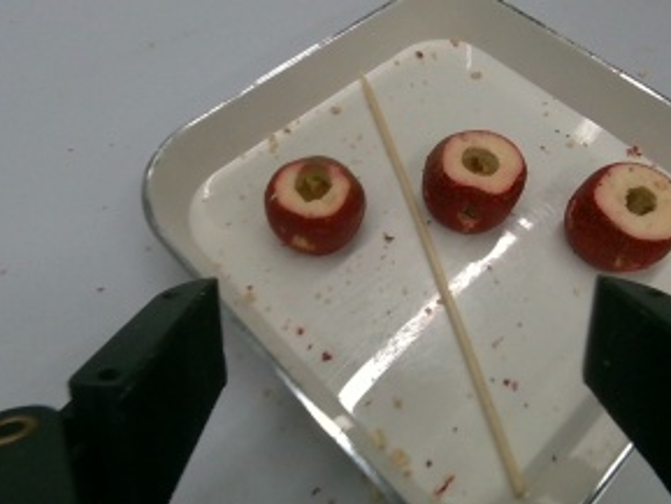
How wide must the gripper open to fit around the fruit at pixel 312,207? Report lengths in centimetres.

It's about 2.8 cm across.

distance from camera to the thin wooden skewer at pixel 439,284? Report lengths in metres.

I'd say 0.147 m.

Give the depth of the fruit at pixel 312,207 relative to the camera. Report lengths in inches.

Maybe 5.5 in.

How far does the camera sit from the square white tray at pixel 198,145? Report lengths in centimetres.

16.0 cm from the camera.

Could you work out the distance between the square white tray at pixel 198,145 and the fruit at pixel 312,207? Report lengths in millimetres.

Around 48 mm, point to point.

